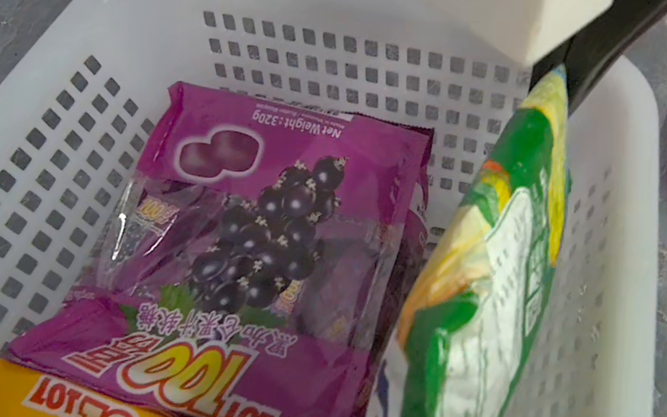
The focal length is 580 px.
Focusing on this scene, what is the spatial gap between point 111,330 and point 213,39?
5.36 inches

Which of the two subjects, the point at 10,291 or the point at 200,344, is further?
the point at 10,291

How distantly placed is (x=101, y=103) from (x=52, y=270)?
0.075 metres

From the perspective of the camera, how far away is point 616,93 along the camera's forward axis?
8.28 inches

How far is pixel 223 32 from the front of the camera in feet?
0.961

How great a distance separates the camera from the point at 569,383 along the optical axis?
0.571 feet

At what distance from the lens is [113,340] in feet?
0.800

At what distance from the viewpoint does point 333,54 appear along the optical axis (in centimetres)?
27.7

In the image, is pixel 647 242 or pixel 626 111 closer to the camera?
pixel 647 242

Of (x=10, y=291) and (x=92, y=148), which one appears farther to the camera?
(x=92, y=148)

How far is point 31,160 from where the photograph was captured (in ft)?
0.887

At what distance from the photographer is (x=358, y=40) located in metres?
0.267

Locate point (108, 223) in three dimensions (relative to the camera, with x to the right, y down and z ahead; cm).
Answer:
(-9.8, 0.5, 28.0)

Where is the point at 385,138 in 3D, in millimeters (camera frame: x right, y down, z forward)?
(26, -30, 263)

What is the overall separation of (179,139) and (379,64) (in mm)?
97

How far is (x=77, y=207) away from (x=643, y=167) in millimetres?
248

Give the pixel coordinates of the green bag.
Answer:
(482, 290)

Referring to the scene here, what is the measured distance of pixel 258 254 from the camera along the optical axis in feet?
0.819
